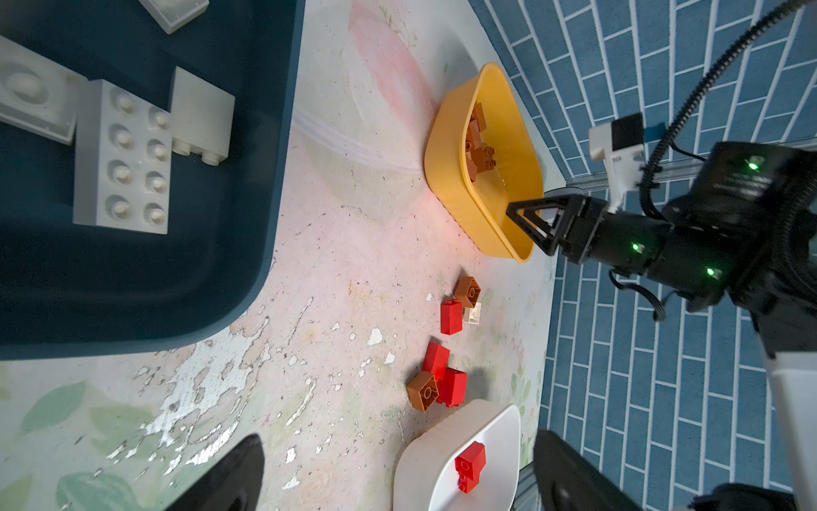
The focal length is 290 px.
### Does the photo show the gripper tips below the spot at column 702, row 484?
No.

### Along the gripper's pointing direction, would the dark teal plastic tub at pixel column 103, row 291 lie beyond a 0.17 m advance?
No.

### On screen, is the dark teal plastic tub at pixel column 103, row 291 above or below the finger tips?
Above.

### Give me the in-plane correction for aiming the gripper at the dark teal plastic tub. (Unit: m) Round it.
Left by 0.16 m, then up by 0.01 m.

